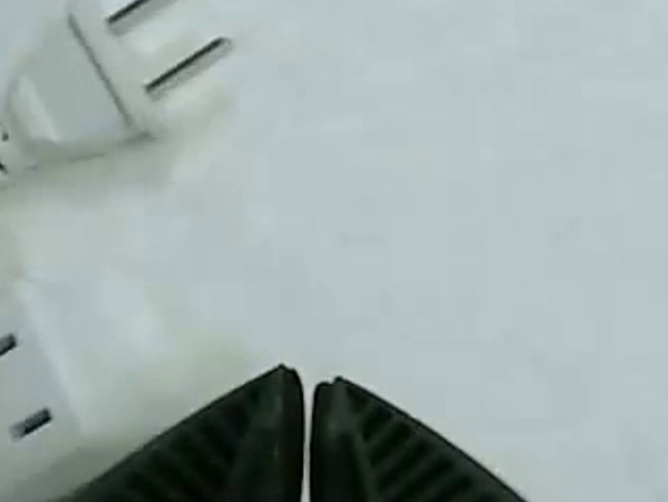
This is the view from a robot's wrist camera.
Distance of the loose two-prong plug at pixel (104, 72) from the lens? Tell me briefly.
Roughly 6.0 in from the viewpoint.
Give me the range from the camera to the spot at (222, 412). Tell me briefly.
Maybe 4.9 in.
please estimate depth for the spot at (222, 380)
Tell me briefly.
About 6.2 in from the camera.
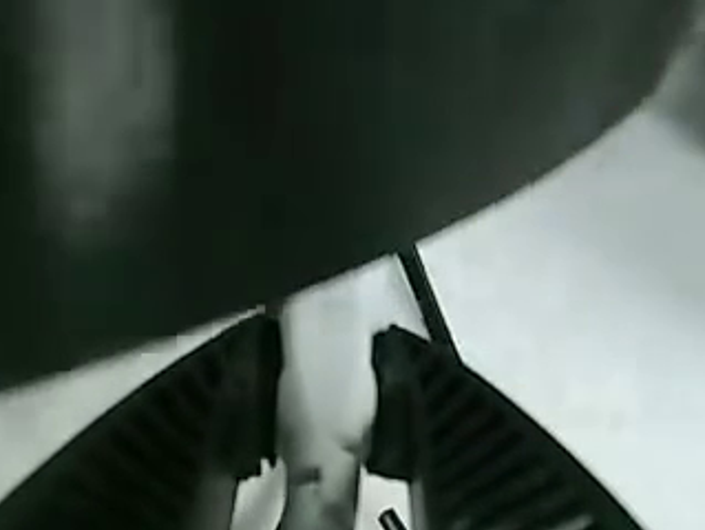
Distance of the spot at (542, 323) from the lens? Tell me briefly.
Roughly 11.3 in from the viewpoint.
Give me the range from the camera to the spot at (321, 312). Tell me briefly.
Maybe 5.3 in.
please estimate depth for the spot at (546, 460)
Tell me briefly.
About 4.4 in from the camera.
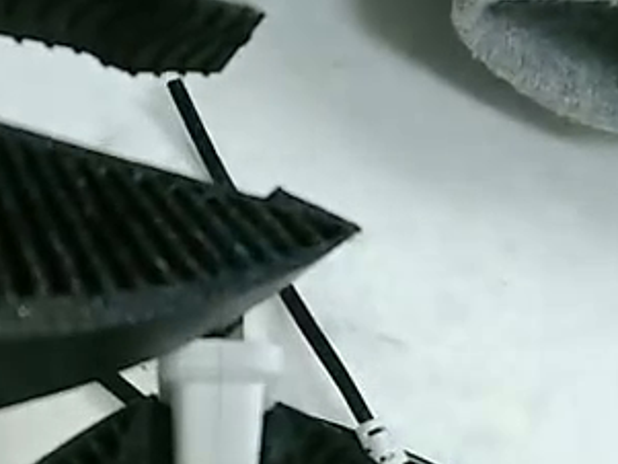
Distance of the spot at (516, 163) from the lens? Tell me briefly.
Roughly 14.6 in from the viewpoint.
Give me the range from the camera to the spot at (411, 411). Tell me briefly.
Maybe 10.9 in.
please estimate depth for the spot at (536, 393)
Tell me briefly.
About 11.8 in from the camera.
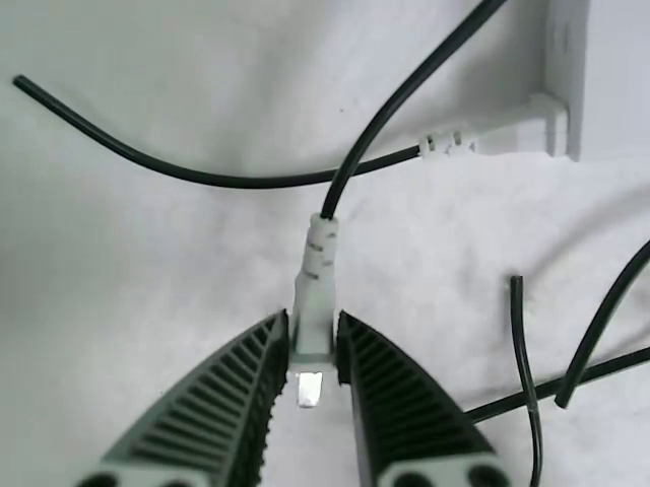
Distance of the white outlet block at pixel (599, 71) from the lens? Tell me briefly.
Roughly 3.9 in from the viewpoint.
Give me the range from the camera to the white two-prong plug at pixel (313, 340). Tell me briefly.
Maybe 4.6 in.
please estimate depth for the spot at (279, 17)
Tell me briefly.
About 4.5 in from the camera.
